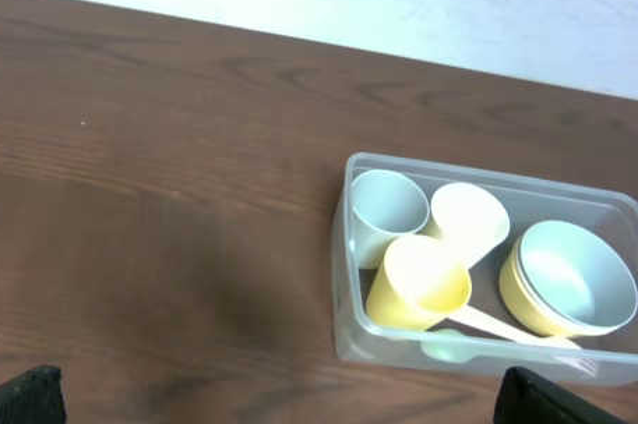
lateral correction for the yellow cup seen at <415, 257> = right
the yellow cup seen at <415, 257> forward offset from the fingertips along the approach axis = 283mm
